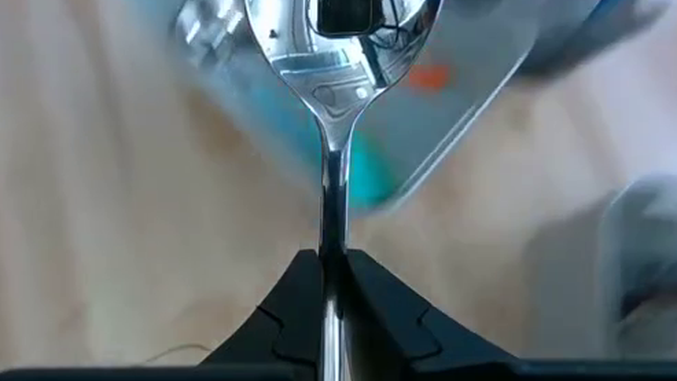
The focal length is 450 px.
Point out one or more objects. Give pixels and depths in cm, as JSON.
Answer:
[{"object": "shiny metal spoon", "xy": [339, 37], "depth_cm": 9.6}]

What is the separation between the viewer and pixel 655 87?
0.329 meters

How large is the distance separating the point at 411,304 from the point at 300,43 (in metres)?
0.058

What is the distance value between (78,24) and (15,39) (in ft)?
0.146

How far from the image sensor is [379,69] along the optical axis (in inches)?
3.84

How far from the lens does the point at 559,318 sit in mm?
283

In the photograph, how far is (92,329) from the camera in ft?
0.829

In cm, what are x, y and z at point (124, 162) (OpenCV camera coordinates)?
(-13.9, -1.8, 27.7)

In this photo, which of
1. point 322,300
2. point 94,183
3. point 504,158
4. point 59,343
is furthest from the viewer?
point 504,158

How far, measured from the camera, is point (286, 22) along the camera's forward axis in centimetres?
9.5

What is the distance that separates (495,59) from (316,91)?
23.8 cm

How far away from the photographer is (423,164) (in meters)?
0.297

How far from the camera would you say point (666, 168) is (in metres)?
0.315

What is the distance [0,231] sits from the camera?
10.21 inches

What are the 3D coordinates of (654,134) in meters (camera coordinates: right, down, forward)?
(0.211, -0.038, 0.320)

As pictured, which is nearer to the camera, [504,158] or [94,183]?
[94,183]

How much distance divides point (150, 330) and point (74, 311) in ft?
0.157

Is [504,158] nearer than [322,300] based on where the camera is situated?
No
